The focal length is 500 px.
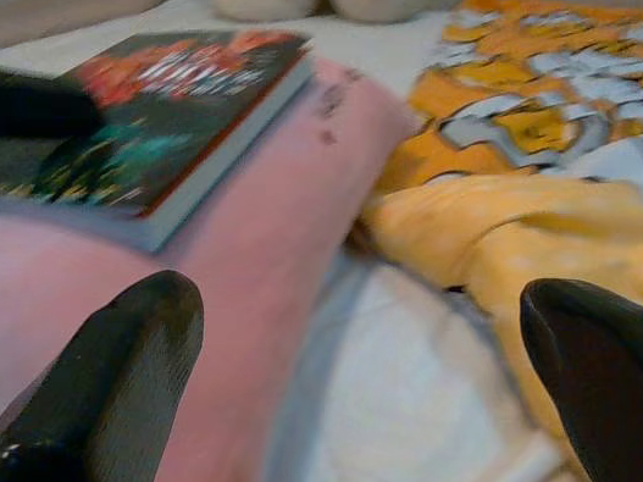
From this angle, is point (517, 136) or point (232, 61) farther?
point (517, 136)

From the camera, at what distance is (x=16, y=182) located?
213mm

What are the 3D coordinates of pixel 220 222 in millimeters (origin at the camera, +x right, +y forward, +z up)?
(-45, 221, 8)

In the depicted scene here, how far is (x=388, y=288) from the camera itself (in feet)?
1.093

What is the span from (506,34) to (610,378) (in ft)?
3.087

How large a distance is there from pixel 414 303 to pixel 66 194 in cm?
20.8

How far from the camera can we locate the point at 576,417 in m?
0.085

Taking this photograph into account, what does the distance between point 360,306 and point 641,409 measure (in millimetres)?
255

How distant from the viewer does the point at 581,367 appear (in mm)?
83

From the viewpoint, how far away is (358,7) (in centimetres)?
101.9

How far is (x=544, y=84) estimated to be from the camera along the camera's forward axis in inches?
25.42

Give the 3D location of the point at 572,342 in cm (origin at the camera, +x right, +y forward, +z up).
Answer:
(4.3, 8.5, -1.7)

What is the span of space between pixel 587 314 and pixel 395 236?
262 millimetres

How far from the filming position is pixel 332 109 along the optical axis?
331mm

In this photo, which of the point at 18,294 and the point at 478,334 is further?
the point at 478,334

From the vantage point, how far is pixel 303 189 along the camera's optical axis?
0.889 feet

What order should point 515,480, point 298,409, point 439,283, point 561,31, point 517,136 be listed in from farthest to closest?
point 561,31 > point 517,136 > point 439,283 > point 298,409 > point 515,480

